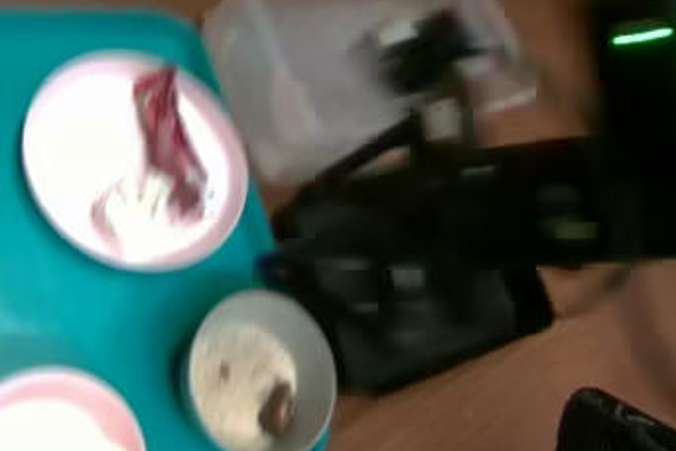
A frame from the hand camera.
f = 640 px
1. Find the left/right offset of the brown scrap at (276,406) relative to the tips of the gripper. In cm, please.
1.9 centimeters to the right
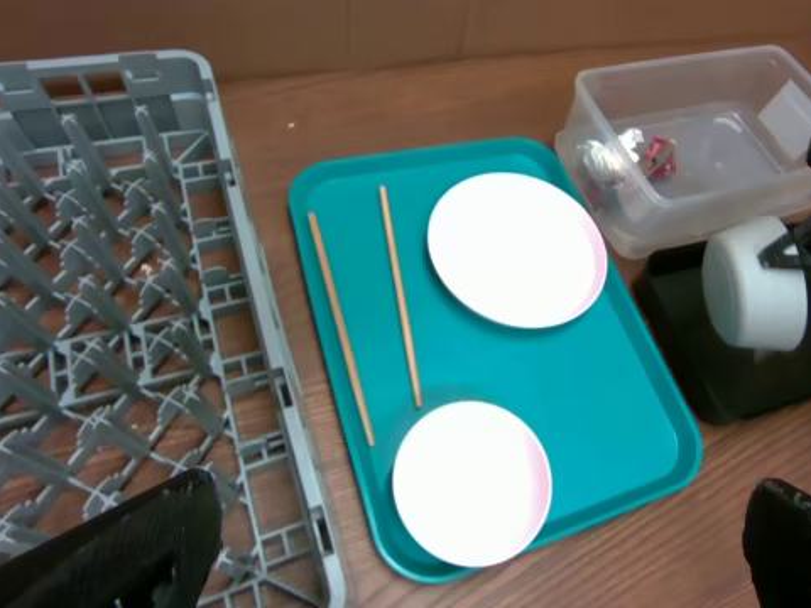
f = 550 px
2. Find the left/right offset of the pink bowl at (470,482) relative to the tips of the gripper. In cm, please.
1.0 centimeters to the left
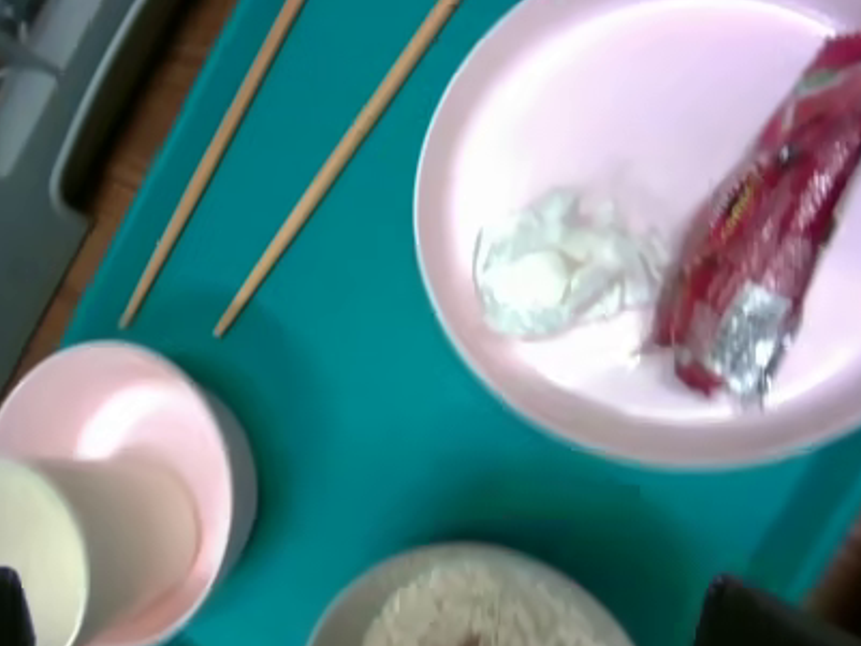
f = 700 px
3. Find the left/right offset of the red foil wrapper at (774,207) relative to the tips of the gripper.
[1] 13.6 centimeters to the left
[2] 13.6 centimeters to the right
[2] 13.6 centimeters to the right
